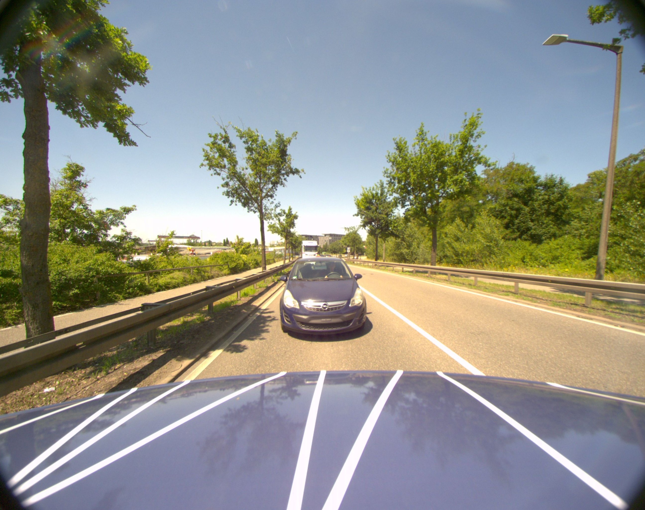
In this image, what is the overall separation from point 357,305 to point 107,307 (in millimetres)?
7434

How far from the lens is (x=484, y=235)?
19.2 m

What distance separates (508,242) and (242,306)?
2426cm

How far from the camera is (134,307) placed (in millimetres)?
6814

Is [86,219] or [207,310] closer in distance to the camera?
[207,310]

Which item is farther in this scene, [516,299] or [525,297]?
[525,297]

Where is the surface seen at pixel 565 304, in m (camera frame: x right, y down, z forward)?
(6.93, 1.35, 6.50)

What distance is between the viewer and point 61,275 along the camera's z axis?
5.82 metres

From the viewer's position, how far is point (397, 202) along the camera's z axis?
1622cm

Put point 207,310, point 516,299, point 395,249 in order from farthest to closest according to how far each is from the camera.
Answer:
1. point 395,249
2. point 516,299
3. point 207,310

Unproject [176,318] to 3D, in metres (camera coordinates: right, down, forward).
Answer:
(-2.43, 1.01, 3.74)

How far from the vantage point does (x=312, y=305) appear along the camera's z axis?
4060 millimetres

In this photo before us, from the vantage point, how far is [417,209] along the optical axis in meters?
14.0

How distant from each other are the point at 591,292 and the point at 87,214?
16.1 m

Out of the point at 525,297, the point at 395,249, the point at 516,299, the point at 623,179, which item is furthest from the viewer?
the point at 395,249

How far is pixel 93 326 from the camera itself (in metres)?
5.07

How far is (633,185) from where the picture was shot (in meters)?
15.4

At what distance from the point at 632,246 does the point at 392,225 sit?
1645 centimetres

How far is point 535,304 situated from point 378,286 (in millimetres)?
5779

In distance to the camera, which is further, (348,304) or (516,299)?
(516,299)

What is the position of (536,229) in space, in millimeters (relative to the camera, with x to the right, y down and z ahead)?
(21703, -2818, 23122)

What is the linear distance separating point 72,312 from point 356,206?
24.7 metres

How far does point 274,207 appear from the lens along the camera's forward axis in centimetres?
1405
